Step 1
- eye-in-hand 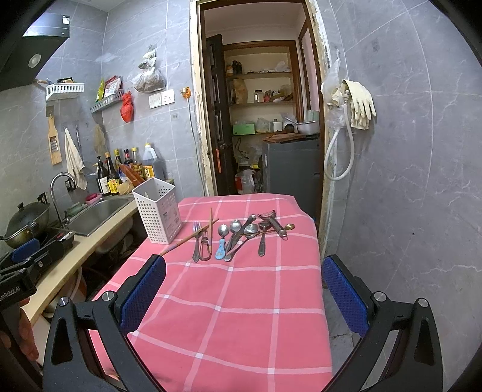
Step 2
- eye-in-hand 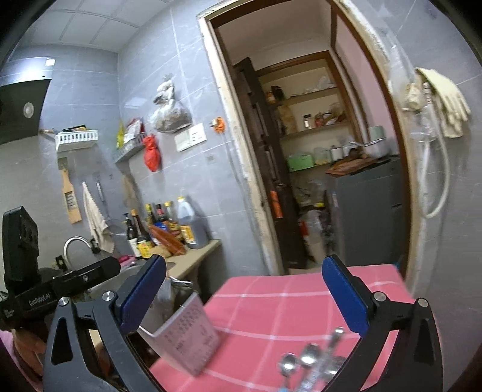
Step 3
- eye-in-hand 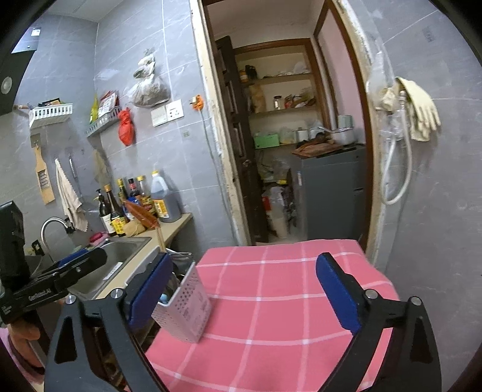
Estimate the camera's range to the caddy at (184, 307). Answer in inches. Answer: roughly 10.4in
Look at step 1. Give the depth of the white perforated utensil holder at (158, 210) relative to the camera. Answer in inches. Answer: roughly 17.5in
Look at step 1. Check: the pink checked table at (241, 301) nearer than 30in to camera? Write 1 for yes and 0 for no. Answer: 1
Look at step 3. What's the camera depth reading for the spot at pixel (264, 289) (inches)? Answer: roughly 15.1in
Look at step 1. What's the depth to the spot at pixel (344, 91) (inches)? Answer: roughly 25.5in
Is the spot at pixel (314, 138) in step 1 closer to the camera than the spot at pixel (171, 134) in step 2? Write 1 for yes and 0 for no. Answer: 0
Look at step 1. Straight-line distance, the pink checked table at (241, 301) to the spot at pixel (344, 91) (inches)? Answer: roughly 35.8in
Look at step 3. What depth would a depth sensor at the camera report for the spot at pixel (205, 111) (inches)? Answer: roughly 28.0in
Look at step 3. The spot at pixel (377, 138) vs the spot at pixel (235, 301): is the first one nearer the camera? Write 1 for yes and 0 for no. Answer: 0
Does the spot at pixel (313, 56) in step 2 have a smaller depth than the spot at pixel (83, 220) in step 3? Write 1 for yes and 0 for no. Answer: 0
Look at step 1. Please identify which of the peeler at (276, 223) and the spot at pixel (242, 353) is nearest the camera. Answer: the spot at pixel (242, 353)
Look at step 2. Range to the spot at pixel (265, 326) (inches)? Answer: roughly 12.0in
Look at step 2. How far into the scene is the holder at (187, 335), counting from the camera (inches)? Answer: roughly 9.0in
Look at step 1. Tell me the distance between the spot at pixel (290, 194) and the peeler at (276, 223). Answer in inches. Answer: roughly 39.5in
